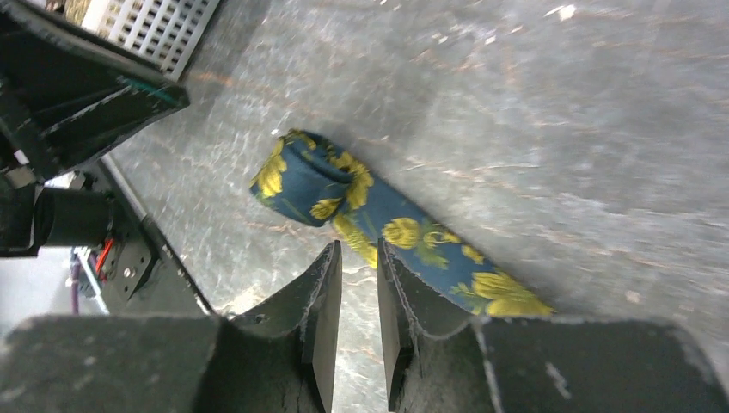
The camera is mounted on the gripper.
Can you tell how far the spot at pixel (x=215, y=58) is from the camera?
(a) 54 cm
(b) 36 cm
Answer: (b) 36 cm
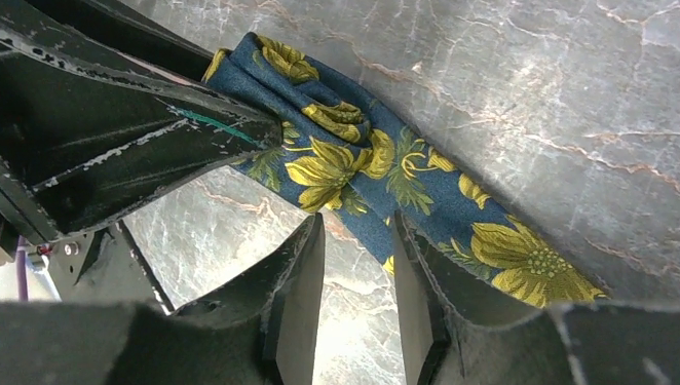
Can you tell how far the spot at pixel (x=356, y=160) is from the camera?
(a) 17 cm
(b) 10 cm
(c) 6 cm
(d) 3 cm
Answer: (a) 17 cm
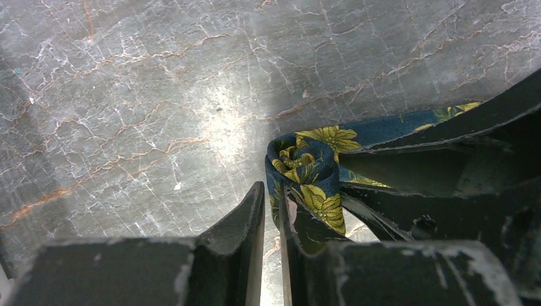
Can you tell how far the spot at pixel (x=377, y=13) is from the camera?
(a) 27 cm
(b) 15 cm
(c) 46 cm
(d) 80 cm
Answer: (b) 15 cm
